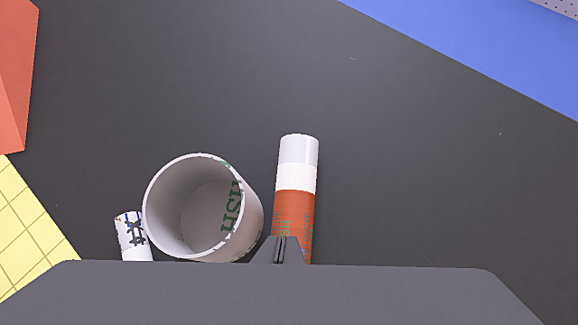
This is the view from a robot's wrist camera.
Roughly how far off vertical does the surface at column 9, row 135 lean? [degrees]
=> 61
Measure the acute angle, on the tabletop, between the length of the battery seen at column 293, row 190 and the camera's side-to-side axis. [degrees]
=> 85
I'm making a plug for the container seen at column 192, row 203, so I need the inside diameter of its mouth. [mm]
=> 44
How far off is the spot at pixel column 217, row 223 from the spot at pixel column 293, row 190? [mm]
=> 48
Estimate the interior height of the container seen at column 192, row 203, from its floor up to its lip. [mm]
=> 37
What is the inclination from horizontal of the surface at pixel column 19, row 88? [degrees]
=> 90
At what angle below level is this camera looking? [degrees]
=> 70
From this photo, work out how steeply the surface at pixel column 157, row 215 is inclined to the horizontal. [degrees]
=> 90
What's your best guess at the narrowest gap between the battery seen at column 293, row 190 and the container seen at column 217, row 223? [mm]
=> 7
